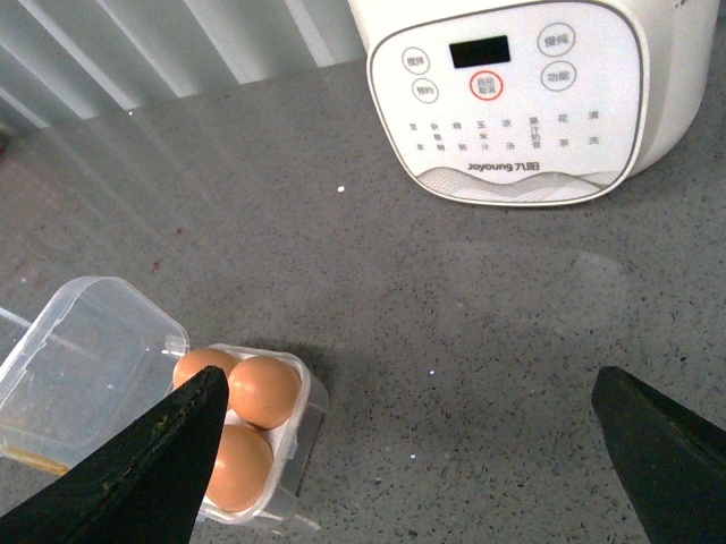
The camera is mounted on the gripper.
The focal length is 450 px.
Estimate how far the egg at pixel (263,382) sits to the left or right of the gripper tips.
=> left: 6.6 cm
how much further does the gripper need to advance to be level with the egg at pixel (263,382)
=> roughly 11.8 cm
